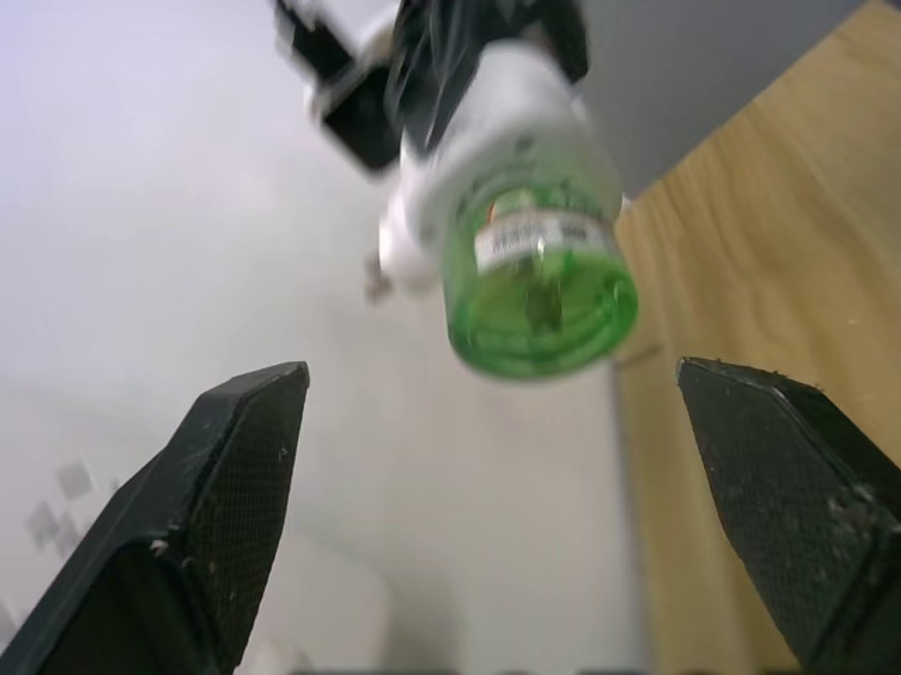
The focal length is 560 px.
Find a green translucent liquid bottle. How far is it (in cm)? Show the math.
Position in the image: (539, 288)
Edge pixels: (527, 186), (550, 375)
Size in the image = sqrt((550 - 527)**2 + (375 - 186)**2) = 190 px
Real size ~ 4.5 cm
Depth = focal length * real size / size in the image = 560 * 4.5 / 190 = 13.3 cm
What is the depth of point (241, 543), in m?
0.071
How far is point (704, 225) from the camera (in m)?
0.454
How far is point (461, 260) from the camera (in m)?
0.130
